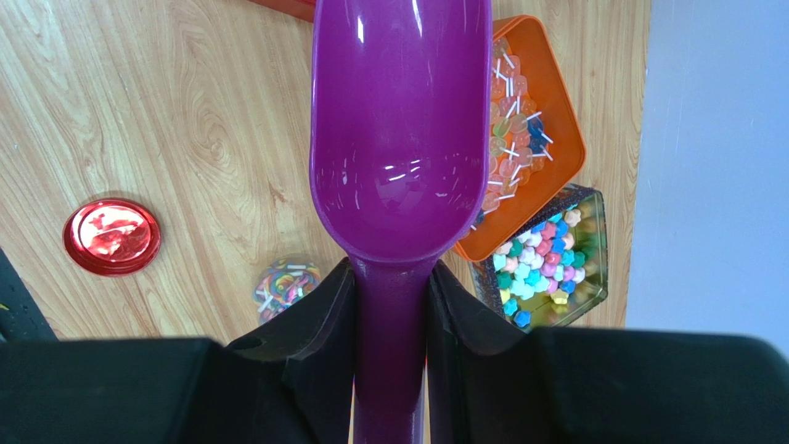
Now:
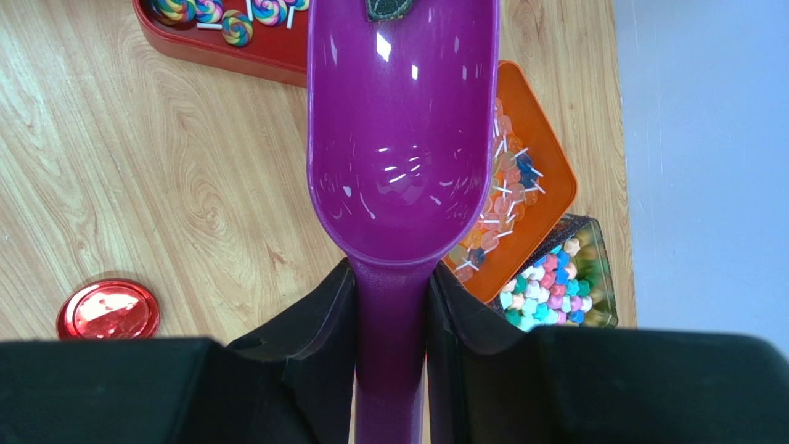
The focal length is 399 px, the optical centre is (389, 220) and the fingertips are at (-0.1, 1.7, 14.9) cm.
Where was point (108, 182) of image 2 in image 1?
[115, 102]
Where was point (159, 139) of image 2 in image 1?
[168, 63]
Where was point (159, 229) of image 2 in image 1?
[164, 155]
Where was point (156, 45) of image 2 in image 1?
out of view
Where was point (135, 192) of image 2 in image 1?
[142, 115]
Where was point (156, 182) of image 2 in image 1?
[163, 107]
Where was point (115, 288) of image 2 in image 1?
[119, 208]
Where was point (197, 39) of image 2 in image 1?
out of view
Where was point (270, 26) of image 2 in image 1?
out of view
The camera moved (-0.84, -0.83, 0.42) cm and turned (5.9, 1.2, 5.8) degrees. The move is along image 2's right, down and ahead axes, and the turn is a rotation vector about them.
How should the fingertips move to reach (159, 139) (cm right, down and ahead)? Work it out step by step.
Same point in image 1: (168, 63)
Lens distortion: small
With the camera's turn undone = (168, 63) rotated by (-5.9, -1.2, -5.8) degrees = (152, 130)
Shift in y = 130 - 139 = -9 px, too small to triangulate
Estimated depth: about 30.5 cm
Right of the camera: about -17.7 cm
Down from the camera: about -6.3 cm
Offset = (right, down, depth) - fingertips = (-17.7, -6.3, 30.5) - (-0.1, 1.7, 14.9) = (-17.6, -8.0, 15.6) cm
Between the fingers? no
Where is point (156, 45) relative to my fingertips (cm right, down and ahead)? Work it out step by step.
Same point in image 1: out of view, so can't triangulate
Estimated depth: about 28.6 cm
Right of the camera: about -16.9 cm
Down from the camera: about -12.7 cm
Offset = (right, down, depth) - fingertips = (-16.9, -12.7, 28.6) - (-0.1, 1.7, 14.9) = (-16.8, -14.4, 13.7) cm
Between the fingers? no
